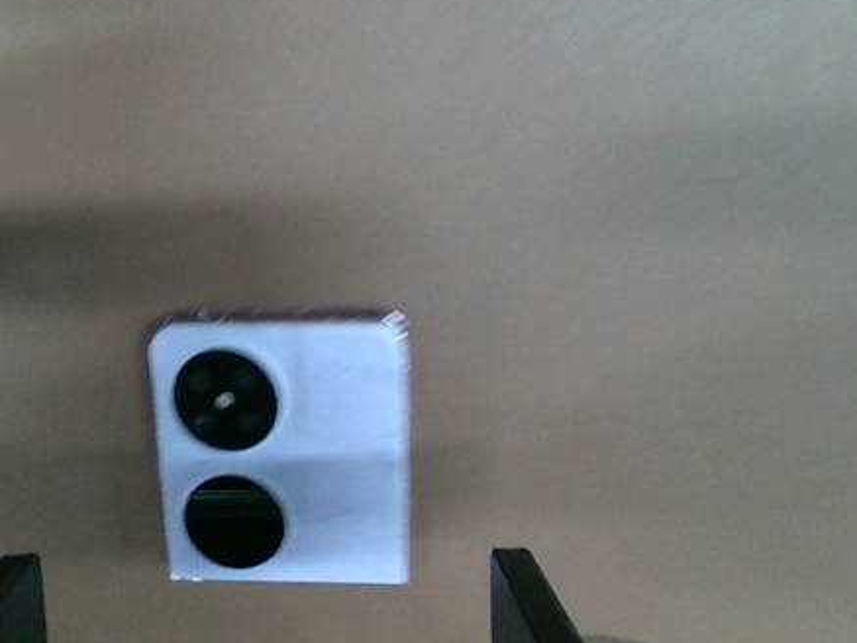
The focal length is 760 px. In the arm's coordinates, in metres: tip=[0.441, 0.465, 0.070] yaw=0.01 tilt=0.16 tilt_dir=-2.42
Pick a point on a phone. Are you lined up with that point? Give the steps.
Phone: at (281, 406)
Spot straight below the gripper: (302, 452)
Error right in the image ≈ -0.006 m
Error up in the image ≈ 0.014 m
Image right, in the arm's axes = (cos(yaw), sin(yaw)) = (cos(0.01), sin(0.01)) = (1.000, 0.010)
Image up, in the arm's axes = (-sin(yaw), cos(yaw)) = (-0.010, 1.000)
Move = error right · image right + error up · image up = -0.006 · (1.000, 0.010) + 0.014 · (-0.010, 1.000) = (-0.006, 0.014) m
New position = tip + move = (0.441, 0.465) + (-0.006, 0.014) = (0.435, 0.479) m
Length of the move = √((-0.006)² + 0.014²) = 0.015 m
Lined up (within 0.02 m)? 0.015 < 0.02, so yes
